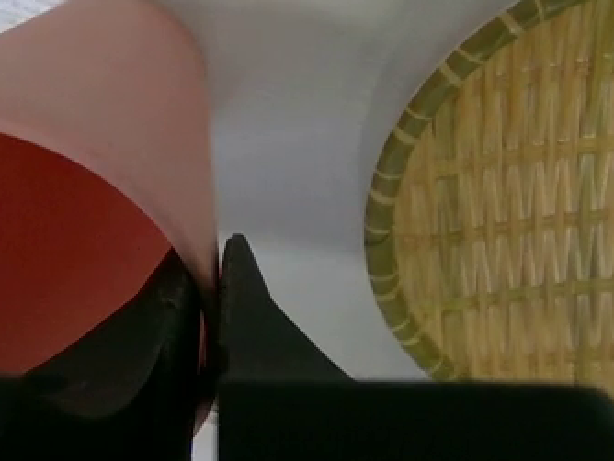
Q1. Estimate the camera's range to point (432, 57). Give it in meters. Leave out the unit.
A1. 0.220

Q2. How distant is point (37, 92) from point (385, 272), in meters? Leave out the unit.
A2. 0.147

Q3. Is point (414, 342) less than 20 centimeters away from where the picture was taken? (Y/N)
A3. N

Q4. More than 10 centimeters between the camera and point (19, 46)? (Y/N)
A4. Y

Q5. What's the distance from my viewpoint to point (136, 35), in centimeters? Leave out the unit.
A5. 17.9

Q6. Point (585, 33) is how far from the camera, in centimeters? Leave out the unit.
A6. 19.9

